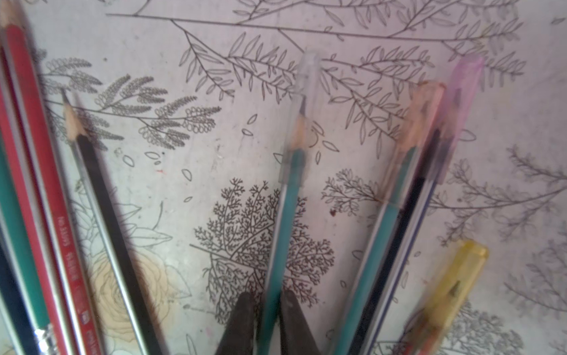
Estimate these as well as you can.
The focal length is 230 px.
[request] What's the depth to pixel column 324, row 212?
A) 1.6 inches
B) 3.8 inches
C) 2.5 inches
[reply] B
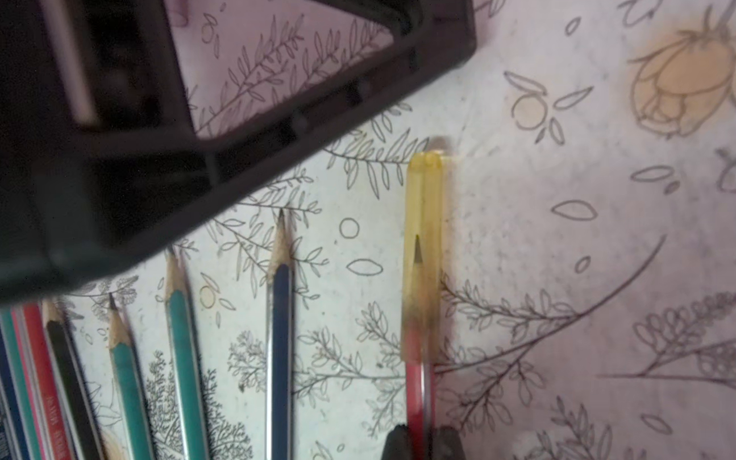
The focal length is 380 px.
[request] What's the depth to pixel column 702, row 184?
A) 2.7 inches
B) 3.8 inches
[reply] A
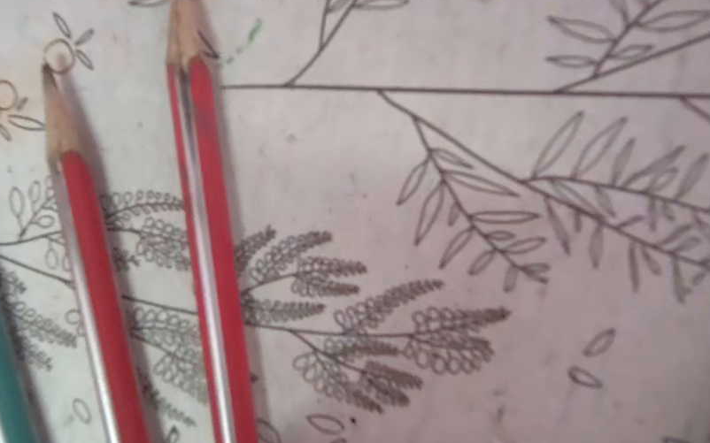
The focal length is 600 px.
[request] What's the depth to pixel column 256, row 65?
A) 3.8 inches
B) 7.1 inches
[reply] A
